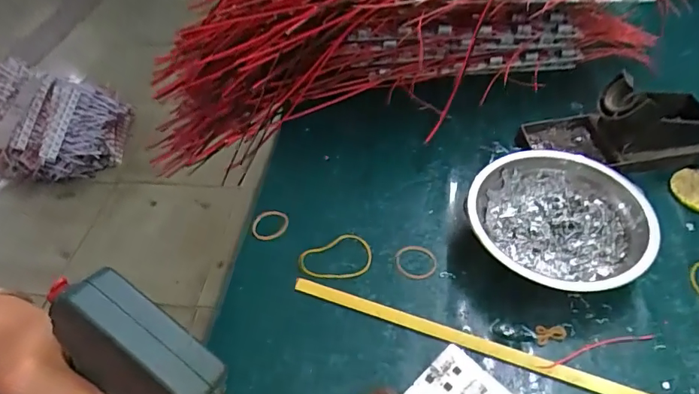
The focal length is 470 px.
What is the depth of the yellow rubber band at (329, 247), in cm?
37.2
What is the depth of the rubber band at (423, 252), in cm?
36.6
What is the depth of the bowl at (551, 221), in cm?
35.6
